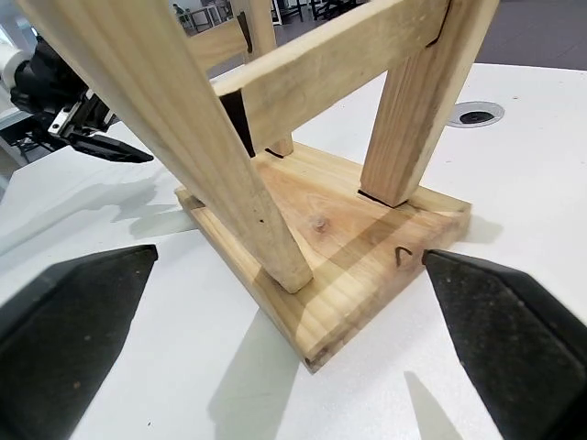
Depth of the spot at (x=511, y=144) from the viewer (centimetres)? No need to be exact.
About 24 cm

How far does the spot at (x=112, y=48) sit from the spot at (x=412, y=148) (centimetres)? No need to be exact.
About 16 cm

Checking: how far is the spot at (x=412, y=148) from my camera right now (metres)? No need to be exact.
About 0.17 m

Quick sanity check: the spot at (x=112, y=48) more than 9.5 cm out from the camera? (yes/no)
No

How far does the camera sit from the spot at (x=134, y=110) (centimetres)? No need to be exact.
About 7 cm

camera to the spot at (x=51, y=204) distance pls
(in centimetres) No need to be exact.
About 41 cm

